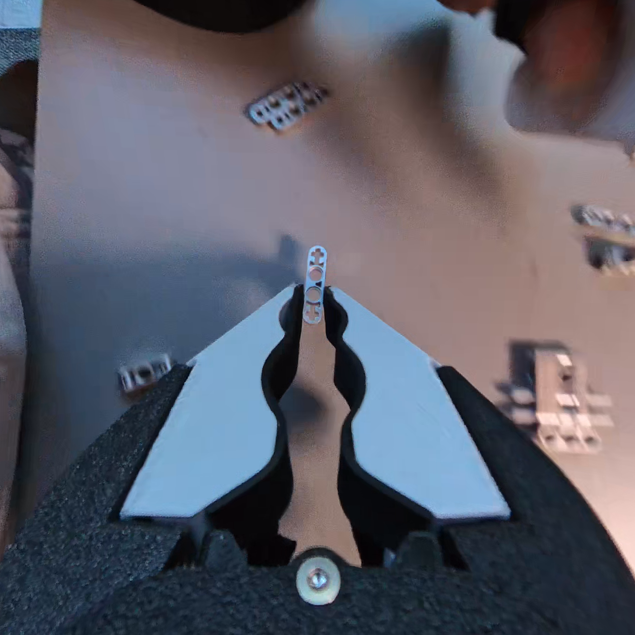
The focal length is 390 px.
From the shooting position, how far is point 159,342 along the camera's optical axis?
15.9cm

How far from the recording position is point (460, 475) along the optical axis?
6.9cm

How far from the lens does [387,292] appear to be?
0.166 meters

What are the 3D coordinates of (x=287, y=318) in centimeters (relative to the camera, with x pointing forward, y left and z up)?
(11.5, 0.9, -0.1)

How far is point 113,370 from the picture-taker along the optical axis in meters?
0.157

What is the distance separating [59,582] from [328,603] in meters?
0.038

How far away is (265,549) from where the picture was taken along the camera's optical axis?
14.6 centimetres

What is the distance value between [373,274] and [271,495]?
4.49 inches

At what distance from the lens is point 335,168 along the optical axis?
0.174 m

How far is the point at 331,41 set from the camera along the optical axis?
184 mm

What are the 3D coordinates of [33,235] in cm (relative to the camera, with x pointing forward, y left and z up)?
(16.5, 11.9, 3.4)

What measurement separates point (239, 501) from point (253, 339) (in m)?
0.047

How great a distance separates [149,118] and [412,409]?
0.558ft

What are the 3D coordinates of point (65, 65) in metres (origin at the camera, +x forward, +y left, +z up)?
(0.178, 0.112, 0.111)

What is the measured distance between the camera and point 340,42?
18.4 centimetres

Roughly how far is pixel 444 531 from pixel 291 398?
101 mm

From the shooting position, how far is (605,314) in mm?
167
